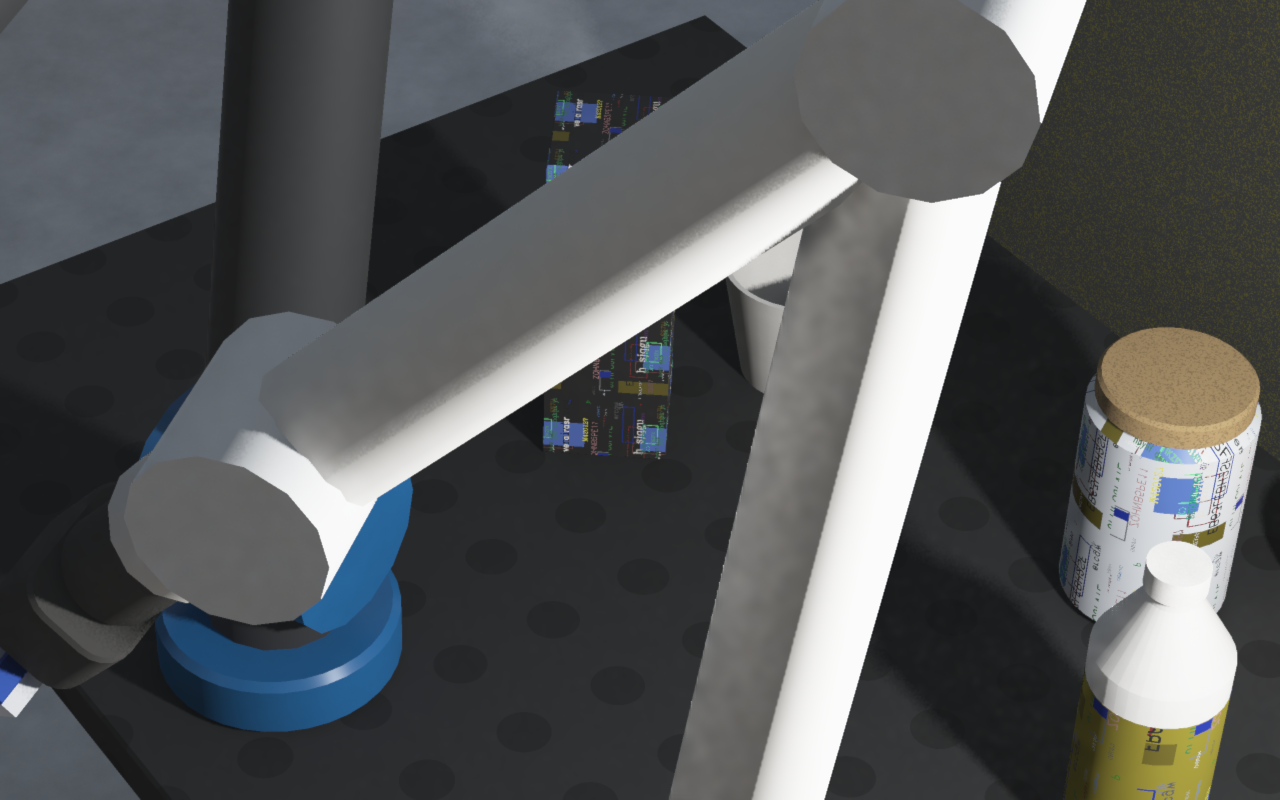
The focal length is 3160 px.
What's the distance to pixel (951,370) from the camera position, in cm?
180 centimetres
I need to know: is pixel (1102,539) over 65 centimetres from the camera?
yes
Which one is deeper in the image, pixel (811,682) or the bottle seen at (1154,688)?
the bottle seen at (1154,688)
